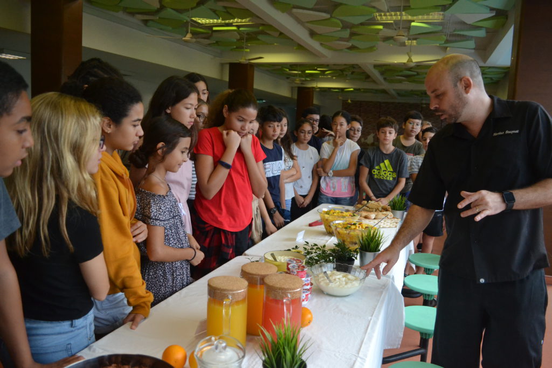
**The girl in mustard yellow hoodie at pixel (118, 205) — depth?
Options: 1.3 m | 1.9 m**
1.9 m

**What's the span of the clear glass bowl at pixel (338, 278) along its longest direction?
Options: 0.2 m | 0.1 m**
0.2 m

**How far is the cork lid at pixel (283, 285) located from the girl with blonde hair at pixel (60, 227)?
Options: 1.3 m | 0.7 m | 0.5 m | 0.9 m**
0.7 m

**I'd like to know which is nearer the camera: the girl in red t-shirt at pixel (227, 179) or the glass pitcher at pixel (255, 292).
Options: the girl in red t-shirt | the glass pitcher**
the glass pitcher

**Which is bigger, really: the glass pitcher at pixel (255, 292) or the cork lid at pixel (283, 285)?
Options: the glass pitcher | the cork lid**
the glass pitcher

